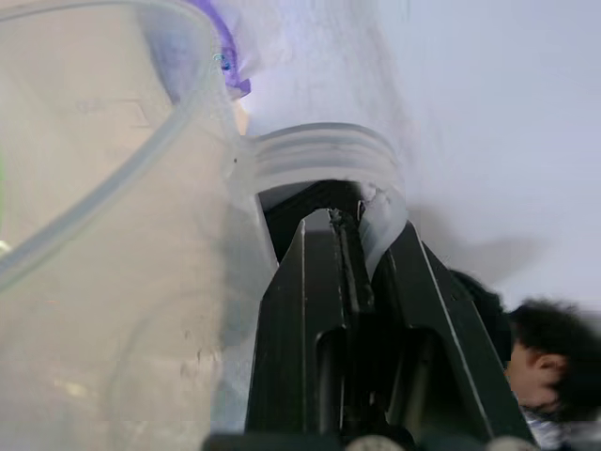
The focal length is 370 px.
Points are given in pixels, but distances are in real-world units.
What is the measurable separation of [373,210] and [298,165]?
0.056ft

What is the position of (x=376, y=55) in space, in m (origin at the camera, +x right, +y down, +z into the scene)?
(0.128, -0.283, 0.620)

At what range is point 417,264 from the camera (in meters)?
0.07

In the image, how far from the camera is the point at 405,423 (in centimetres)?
6.5

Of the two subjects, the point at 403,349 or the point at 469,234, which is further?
the point at 469,234

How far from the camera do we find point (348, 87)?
27.81 inches

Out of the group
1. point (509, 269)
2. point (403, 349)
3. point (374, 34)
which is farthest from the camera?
point (509, 269)

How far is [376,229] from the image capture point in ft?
0.23

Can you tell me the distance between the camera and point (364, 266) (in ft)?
0.22

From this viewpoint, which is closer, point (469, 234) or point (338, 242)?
point (338, 242)

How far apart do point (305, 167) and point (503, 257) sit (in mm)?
898

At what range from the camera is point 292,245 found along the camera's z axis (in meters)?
0.07

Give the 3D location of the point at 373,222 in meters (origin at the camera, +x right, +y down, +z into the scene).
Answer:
(0.014, 0.000, 0.070)

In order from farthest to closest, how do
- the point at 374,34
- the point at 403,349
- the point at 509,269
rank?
the point at 509,269 > the point at 374,34 > the point at 403,349

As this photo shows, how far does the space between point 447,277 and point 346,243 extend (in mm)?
19

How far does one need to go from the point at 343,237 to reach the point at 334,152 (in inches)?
0.67

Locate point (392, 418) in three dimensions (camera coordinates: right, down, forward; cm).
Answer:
(1.6, 3.5, 6.6)

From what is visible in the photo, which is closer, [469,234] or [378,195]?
[378,195]

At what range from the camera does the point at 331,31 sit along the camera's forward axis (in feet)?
2.00

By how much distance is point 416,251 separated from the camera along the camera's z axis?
0.222 ft

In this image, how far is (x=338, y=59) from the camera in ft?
2.15

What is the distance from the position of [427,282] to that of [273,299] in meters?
0.03
